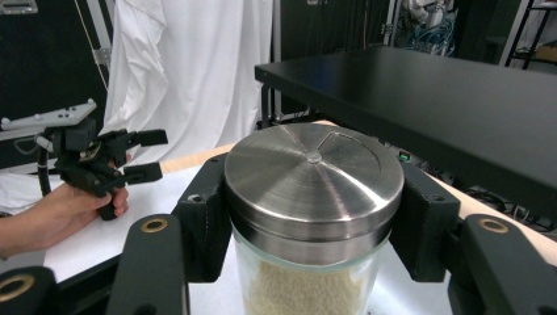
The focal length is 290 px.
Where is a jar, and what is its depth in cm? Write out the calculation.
Location: (314, 177)
Opposite edges: (231, 219), (390, 219)
Size in pixels = 390 − 231 = 159 px
Real size ≈ 4.3 cm
Depth = focal length × real size / size in pixels = 290 × 4.3 / 159 = 7.8 cm
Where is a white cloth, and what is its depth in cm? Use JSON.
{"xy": [188, 51], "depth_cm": 158.4}
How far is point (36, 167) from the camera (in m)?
1.543
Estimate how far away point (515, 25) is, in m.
2.330
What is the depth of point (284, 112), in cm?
211.1
